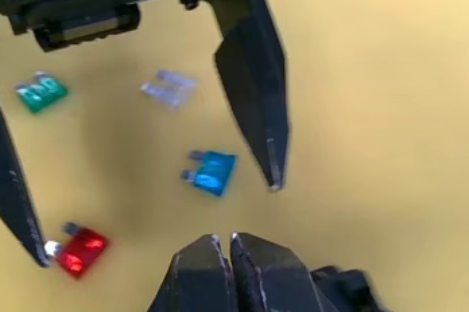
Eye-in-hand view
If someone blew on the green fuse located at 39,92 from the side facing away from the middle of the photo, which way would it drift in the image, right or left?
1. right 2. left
1

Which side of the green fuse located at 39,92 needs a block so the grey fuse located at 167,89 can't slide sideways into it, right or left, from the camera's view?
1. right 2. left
1

